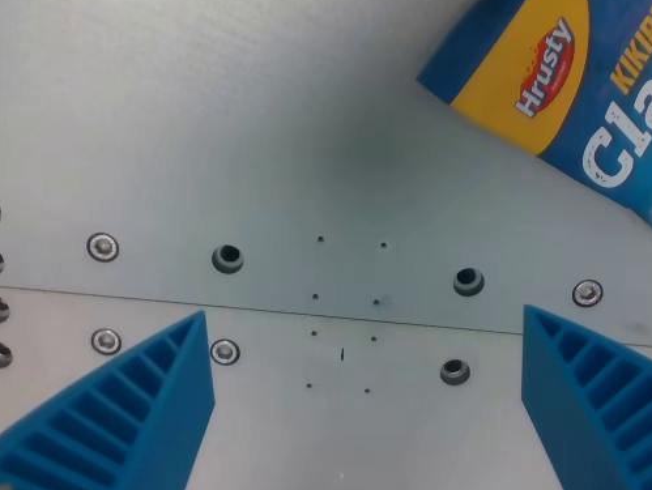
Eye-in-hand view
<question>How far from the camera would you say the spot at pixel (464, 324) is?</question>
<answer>46.2 cm</answer>
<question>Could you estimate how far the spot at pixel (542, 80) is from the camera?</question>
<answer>38.2 cm</answer>
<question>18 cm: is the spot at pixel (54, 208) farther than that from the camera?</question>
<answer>yes</answer>
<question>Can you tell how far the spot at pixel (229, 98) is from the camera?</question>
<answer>42.1 cm</answer>
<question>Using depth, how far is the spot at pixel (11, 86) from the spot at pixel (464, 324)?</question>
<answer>27.7 cm</answer>
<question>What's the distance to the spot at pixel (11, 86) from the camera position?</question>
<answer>42.2 cm</answer>
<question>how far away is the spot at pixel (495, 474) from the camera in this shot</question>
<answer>49.8 cm</answer>
